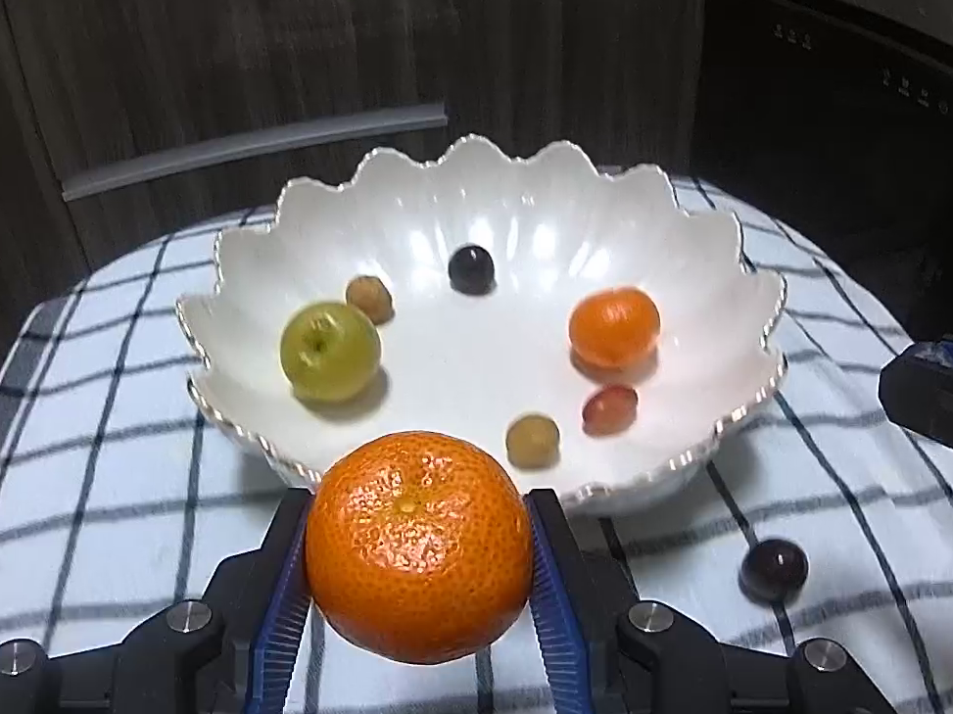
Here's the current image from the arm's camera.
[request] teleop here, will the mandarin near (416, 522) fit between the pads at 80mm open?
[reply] Yes.
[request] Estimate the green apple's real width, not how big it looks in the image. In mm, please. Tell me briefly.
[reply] Around 47mm, I'd say.
